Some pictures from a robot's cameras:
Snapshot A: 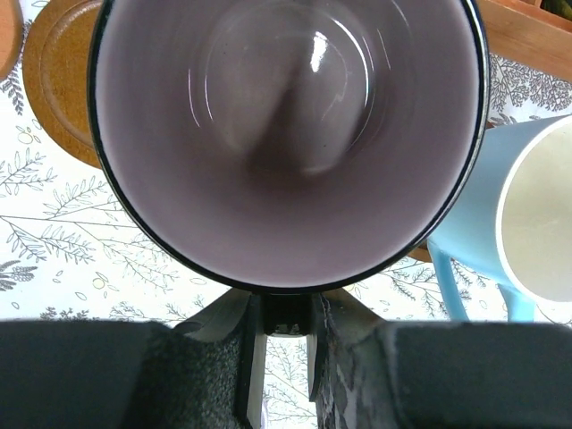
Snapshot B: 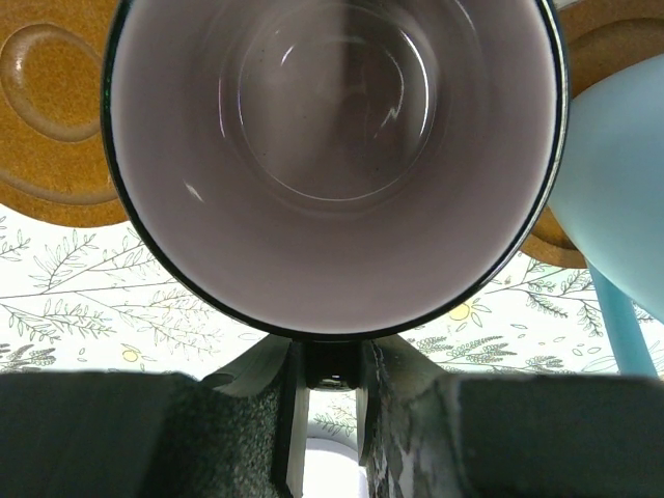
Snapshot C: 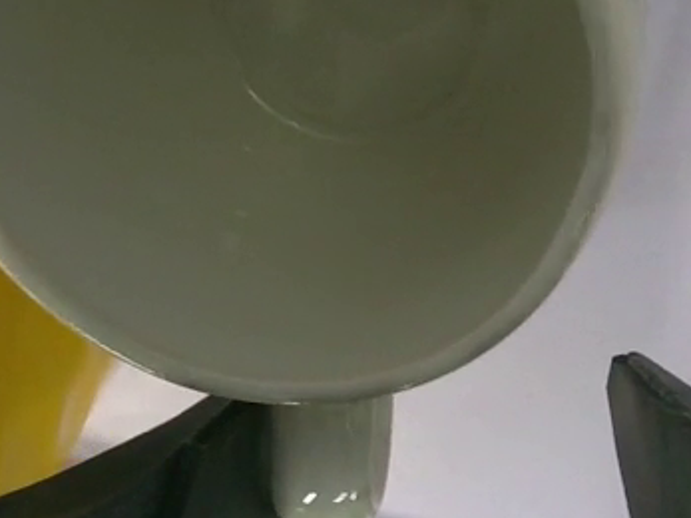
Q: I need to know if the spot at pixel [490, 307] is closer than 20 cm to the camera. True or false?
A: True.
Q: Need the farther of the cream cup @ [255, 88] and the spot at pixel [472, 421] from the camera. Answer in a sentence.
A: Comparing the cream cup @ [255, 88] with the spot at pixel [472, 421], the object at greater depth is the spot at pixel [472, 421].
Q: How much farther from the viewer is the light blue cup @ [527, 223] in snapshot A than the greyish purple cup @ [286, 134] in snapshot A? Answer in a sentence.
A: How much farther the light blue cup @ [527, 223] in snapshot A is than the greyish purple cup @ [286, 134] in snapshot A from the camera: 5.9 cm.
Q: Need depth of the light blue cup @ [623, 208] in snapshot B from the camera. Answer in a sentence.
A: The depth of the light blue cup @ [623, 208] in snapshot B is 10.7 cm.
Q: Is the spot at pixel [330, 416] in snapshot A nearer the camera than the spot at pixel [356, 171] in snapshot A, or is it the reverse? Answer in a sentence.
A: Of the spot at pixel [330, 416] in snapshot A and the spot at pixel [356, 171] in snapshot A, the one in front from the camera's view is the spot at pixel [330, 416] in snapshot A.
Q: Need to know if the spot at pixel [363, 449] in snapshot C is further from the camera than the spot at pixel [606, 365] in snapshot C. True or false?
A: False.
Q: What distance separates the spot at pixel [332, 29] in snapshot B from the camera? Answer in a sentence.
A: The camera is separated from the spot at pixel [332, 29] in snapshot B by 13.8 cm.
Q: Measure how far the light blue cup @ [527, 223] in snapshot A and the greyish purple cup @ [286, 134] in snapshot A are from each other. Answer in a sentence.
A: Between the light blue cup @ [527, 223] in snapshot A and the greyish purple cup @ [286, 134] in snapshot A, the distance is 15.8 cm.
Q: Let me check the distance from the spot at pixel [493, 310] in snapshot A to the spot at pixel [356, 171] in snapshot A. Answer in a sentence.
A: The 3D distance between the spot at pixel [493, 310] in snapshot A and the spot at pixel [356, 171] in snapshot A comes to 22.5 cm.
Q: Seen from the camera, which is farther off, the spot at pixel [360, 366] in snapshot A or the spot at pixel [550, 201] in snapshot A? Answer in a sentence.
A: Of the spot at pixel [360, 366] in snapshot A and the spot at pixel [550, 201] in snapshot A, the more remote from the camera is the spot at pixel [550, 201] in snapshot A.
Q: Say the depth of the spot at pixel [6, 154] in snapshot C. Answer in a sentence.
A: The depth at the spot at pixel [6, 154] in snapshot C is 9.8 cm.
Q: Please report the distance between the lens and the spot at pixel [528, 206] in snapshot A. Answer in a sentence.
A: The spot at pixel [528, 206] in snapshot A is at a depth of 20.7 cm.
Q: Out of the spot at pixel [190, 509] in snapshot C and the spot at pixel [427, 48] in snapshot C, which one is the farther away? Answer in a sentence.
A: Checking the spot at pixel [190, 509] in snapshot C against the spot at pixel [427, 48] in snapshot C, the farther from the camera turns out to be the spot at pixel [427, 48] in snapshot C.
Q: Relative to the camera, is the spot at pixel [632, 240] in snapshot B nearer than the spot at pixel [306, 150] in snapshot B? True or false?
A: True.
